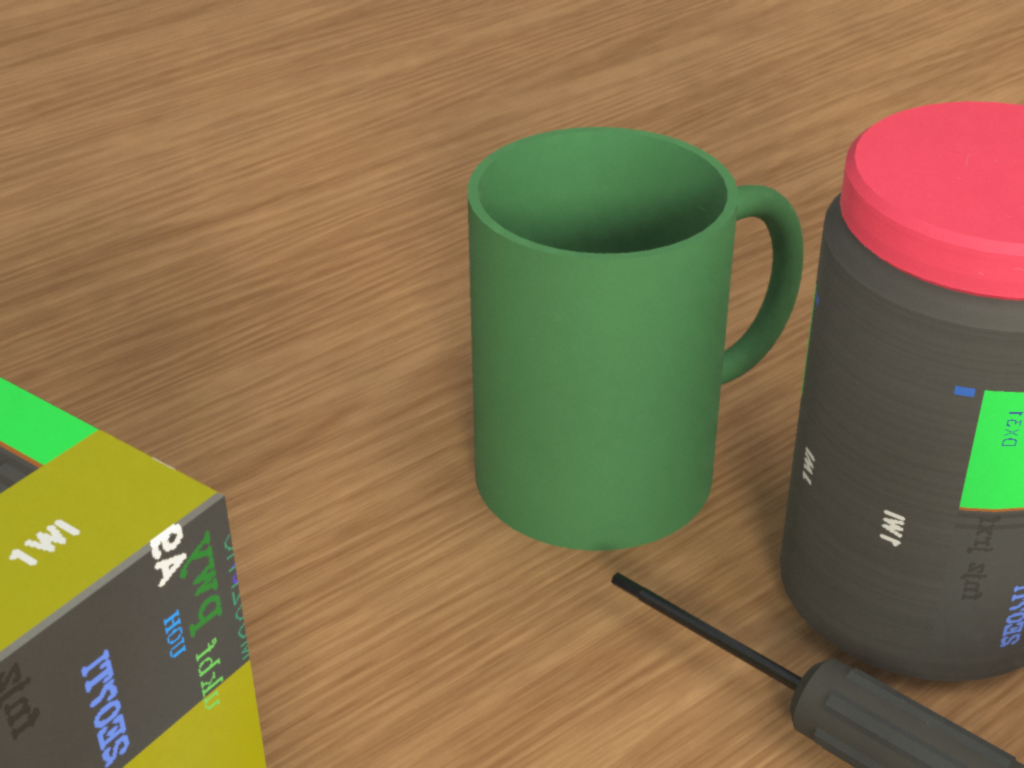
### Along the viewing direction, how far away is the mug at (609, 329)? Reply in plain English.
From the viewpoint of this photo, the mug at (609, 329) is 17 inches away.

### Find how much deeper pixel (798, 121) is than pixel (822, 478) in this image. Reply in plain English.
Behind pixel (822, 478), at a greater camera distance, sits pixel (798, 121), by 12 inches.

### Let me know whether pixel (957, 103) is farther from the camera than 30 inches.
no

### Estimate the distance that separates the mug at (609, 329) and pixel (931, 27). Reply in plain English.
Between the mug at (609, 329) and pixel (931, 27), the distance is 17 inches.

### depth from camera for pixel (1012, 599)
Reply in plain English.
In camera coordinates, pixel (1012, 599) has a depth of 16 inches.

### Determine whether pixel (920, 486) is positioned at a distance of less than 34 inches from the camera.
yes

